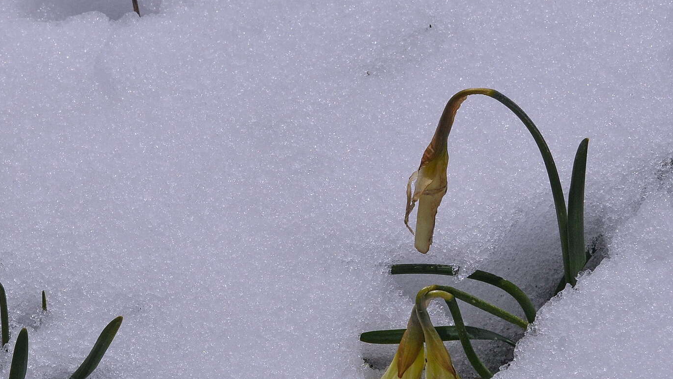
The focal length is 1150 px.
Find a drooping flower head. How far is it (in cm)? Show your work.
Pixel: (433, 174)
Edges: (413, 244), (459, 91)
Apparent size = √((459 − 413)² + (244 − 91)²) = 160 px
Physical size ≈ 6.0 cm
Depth = focal length × physical size ÷ apparent size = 1150 × 6.0 ÷ 160 = 43.1 cm
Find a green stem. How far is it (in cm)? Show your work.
Pixel: (546, 162)
Edges: (495, 89), (575, 283)
Apparent size = √((575 − 495)² + (283 − 89)²) = 210 px
Physical size ≈ 8.2 cm
Depth = focal length × physical size ÷ apparent size = 1150 × 8.2 ÷ 210 = 44.9 cm
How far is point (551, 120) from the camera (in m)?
0.513
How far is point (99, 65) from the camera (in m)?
0.575
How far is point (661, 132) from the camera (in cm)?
49.5
